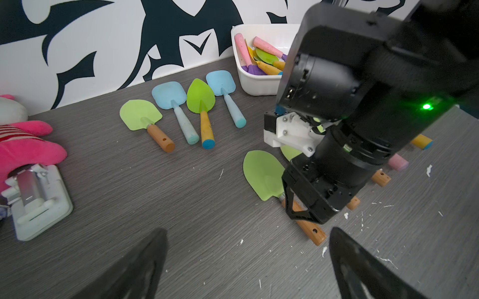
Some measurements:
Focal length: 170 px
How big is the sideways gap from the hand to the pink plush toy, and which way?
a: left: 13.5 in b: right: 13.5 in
a
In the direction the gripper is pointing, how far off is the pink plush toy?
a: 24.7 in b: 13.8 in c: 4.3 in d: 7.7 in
d
